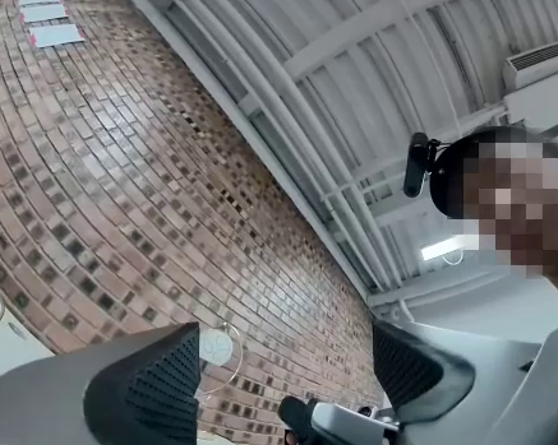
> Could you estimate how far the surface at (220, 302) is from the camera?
81 centimeters.
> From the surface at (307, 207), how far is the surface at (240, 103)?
116 centimeters.
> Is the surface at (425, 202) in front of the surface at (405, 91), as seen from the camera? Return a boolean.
False
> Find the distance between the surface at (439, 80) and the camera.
118 centimeters.
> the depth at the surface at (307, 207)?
189 centimeters.
